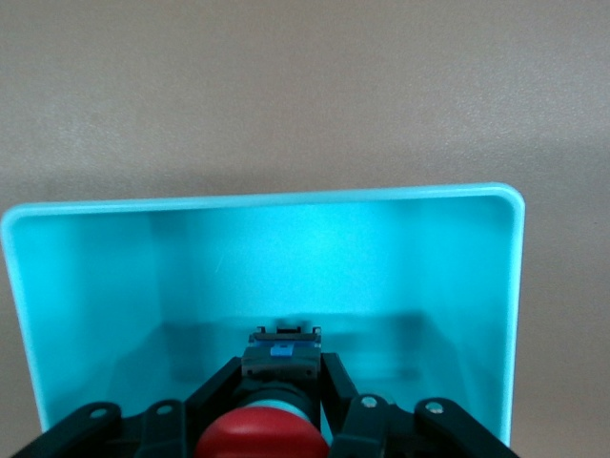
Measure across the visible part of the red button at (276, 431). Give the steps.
Actual size ≈ 3.0 cm
Opposite edges: (204, 431), (318, 431)
Size in pixels = 318 - 204 = 114 px
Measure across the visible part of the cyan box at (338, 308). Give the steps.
Actual size ≈ 14.5 cm
Opposite edges: (14, 299), (516, 313)
Size in pixels = √((516 - 14)² + (313 - 299)²) = 502 px
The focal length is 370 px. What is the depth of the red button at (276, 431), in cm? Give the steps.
Distance from the camera = focal length × actual size / size in pixels = 370 × 3.0 / 114 = 9.7 cm
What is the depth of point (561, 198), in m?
0.163
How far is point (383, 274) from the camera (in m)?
0.171
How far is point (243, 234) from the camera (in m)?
0.170
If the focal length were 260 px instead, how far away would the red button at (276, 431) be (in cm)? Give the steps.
Distance from the camera = focal length × actual size / size in pixels = 260 × 3.0 / 114 = 6.8 cm
